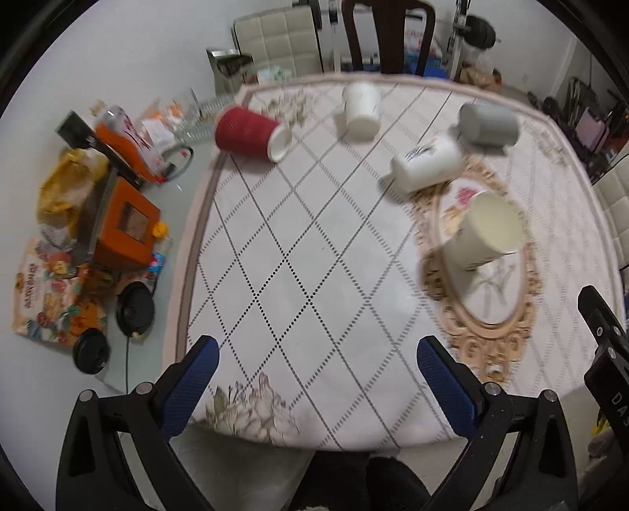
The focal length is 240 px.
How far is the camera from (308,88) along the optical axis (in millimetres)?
433

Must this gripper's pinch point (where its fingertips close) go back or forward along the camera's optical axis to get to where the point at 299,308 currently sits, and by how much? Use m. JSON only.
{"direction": "forward", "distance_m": 0.152}

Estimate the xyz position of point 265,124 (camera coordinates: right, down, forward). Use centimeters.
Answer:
(-7.5, -21.0, 31.0)

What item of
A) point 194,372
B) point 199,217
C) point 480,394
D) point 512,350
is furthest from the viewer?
point 199,217

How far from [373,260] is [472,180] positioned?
0.22 m

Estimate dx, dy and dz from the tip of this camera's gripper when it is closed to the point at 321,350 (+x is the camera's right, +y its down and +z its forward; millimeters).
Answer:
(7, 61, 133)

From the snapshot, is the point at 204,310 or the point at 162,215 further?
the point at 162,215

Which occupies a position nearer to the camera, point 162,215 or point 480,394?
point 480,394

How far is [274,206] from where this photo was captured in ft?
1.09

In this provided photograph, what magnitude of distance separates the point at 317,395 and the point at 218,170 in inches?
14.99

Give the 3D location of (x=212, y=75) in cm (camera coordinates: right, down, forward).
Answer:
(-42.4, -77.7, 68.8)

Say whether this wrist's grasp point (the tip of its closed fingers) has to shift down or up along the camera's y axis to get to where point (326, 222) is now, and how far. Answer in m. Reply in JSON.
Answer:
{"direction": "up", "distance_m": 0.091}

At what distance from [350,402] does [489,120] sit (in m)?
0.47

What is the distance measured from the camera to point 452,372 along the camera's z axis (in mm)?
76

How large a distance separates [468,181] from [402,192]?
4.78 inches

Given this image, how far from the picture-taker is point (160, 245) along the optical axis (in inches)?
13.35

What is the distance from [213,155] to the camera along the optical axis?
0.39m

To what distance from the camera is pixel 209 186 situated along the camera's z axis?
367 millimetres

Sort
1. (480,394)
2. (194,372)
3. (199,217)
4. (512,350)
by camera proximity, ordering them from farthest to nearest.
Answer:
(199,217) > (512,350) > (194,372) > (480,394)

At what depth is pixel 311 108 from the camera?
40.3 cm

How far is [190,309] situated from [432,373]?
0.31 metres

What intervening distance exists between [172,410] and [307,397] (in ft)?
0.70

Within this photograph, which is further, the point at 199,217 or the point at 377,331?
the point at 199,217

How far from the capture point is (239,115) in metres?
0.31

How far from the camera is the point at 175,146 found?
1.406 feet

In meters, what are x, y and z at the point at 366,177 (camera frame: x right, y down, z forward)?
(0.074, -0.128, 0.331)

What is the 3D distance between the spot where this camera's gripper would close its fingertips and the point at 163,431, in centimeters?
9.4
